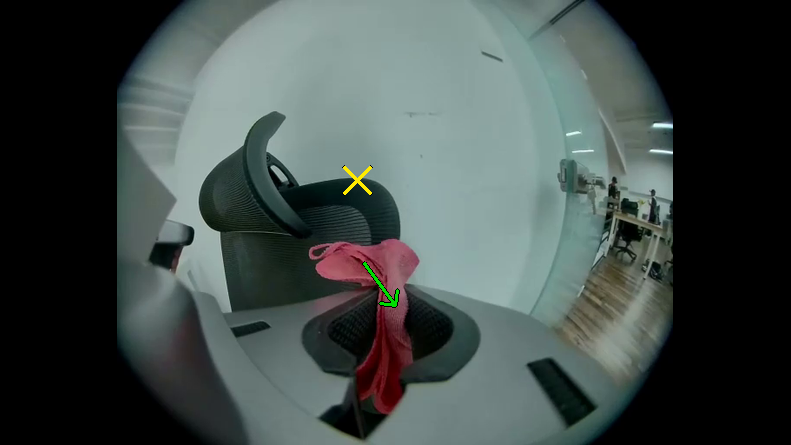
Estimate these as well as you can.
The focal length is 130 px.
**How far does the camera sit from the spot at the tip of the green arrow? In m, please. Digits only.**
0.084

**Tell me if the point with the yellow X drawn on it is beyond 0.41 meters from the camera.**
no

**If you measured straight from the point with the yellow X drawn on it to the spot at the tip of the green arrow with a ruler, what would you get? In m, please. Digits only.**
0.148

